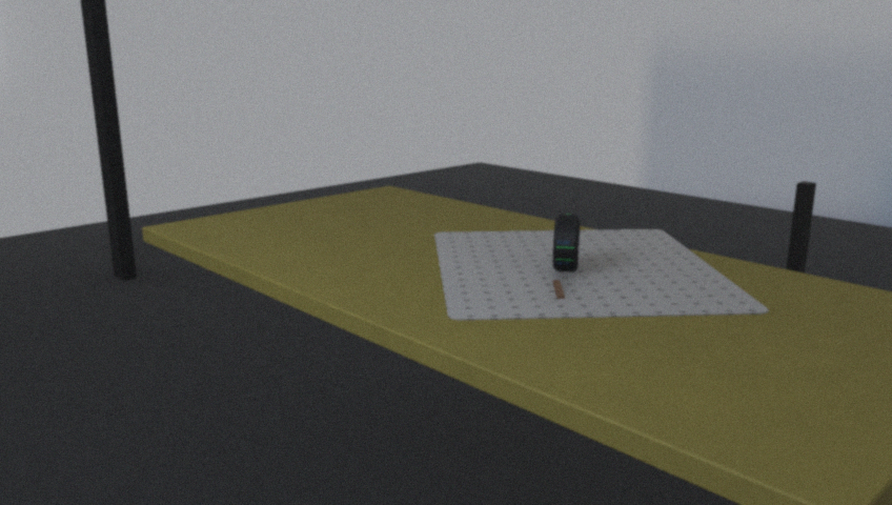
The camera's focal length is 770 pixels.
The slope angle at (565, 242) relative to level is 75°.
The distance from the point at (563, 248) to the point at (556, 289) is 7.8 cm.
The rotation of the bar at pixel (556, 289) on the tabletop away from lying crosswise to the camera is 87°.
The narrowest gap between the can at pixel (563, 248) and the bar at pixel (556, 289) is 3.2 cm.
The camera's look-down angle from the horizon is 16°.
